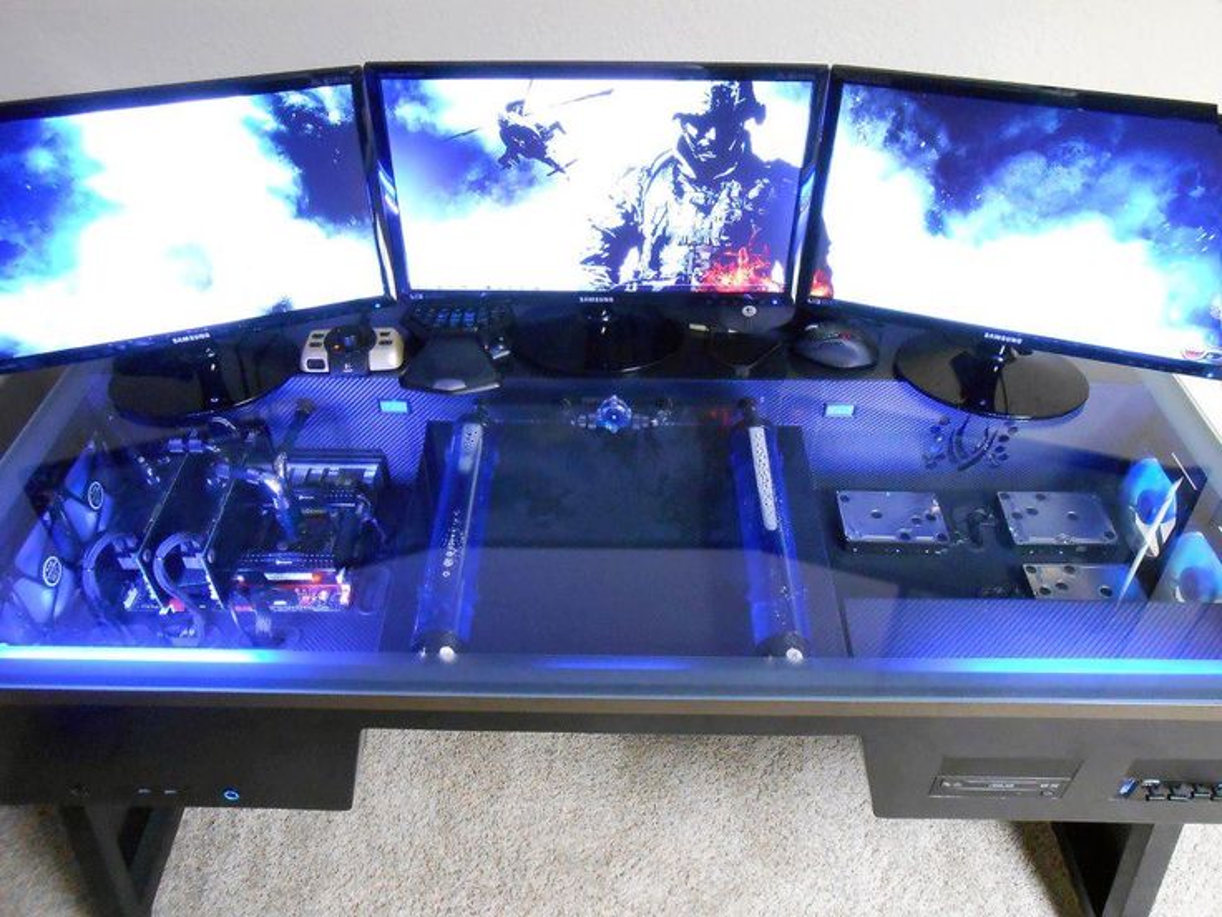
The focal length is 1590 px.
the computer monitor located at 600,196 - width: 51 cm
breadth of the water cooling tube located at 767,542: 6 cm
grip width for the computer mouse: 6 cm
